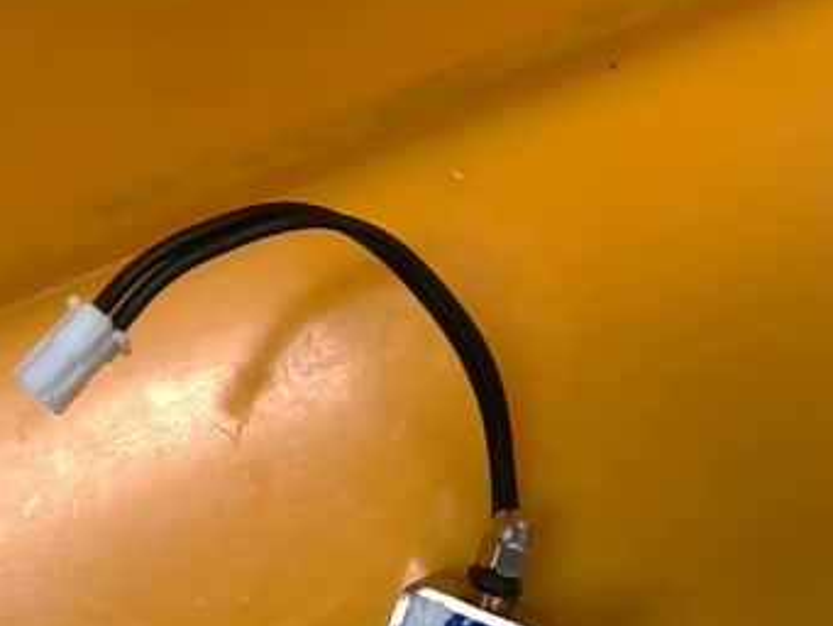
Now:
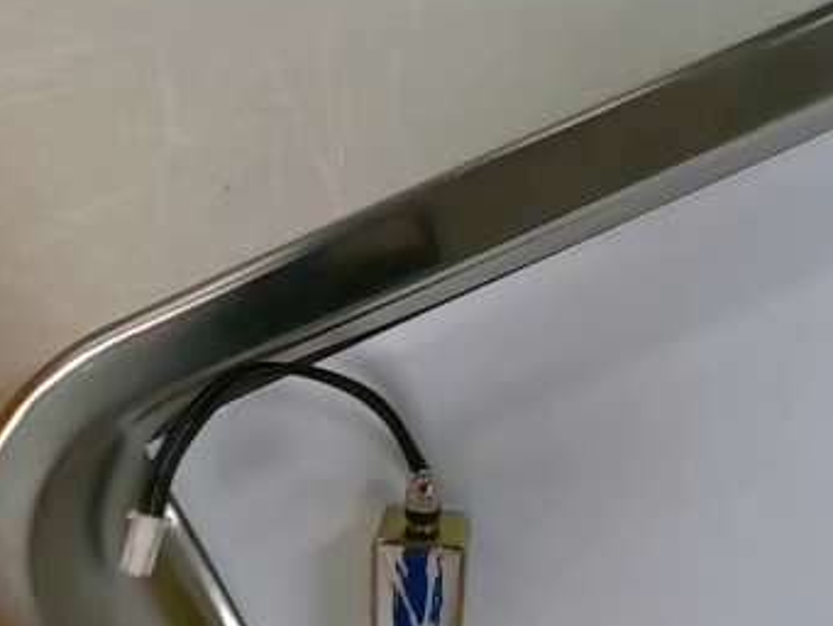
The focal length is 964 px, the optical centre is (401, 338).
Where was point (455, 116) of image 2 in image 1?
out of view
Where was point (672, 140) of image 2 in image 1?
out of view
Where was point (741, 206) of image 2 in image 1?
out of view
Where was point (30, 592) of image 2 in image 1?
out of view
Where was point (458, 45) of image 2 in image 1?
out of view
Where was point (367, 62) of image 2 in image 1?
out of view
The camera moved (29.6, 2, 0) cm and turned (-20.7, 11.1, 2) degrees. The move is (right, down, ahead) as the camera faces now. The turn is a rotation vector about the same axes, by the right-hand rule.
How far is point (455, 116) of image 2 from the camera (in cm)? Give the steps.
Match in image 1: out of view, so can't triangulate
Estimated depth: about 15.8 cm
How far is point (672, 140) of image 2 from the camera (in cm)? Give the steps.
Match in image 1: out of view, so can't triangulate
Estimated depth: about 13.3 cm
